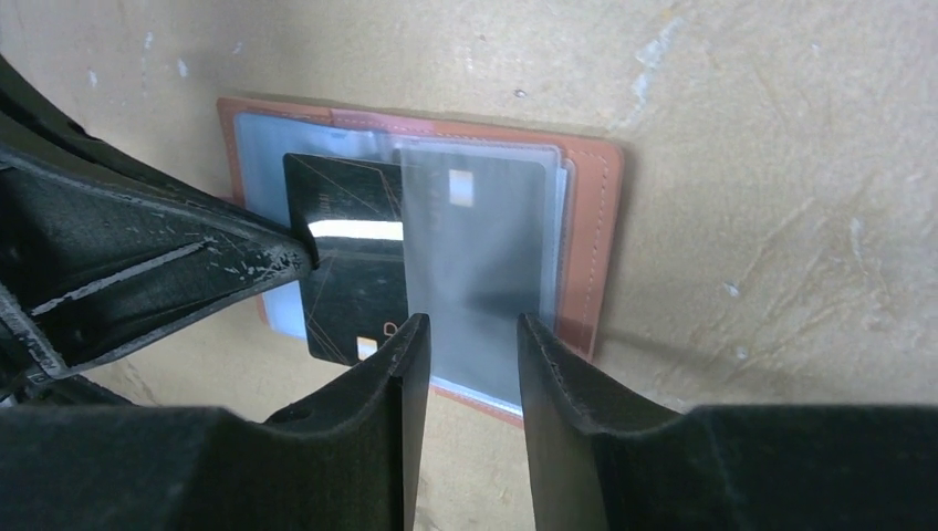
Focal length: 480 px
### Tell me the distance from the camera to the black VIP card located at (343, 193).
17.2 centimetres.

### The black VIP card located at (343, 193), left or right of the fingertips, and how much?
4.7 centimetres left.

